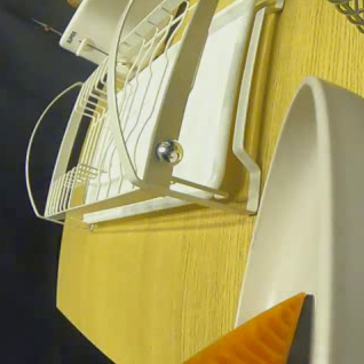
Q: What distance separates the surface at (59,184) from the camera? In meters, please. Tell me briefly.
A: I'd estimate 0.548 meters.
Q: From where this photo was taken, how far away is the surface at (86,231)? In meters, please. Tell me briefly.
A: Depth: 0.609 meters.
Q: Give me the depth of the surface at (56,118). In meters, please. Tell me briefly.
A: 1.075 meters from the camera.
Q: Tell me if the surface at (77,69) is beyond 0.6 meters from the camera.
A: Yes.
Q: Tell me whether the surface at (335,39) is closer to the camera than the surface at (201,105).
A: Yes.
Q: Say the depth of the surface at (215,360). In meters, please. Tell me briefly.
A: Maybe 0.099 meters.
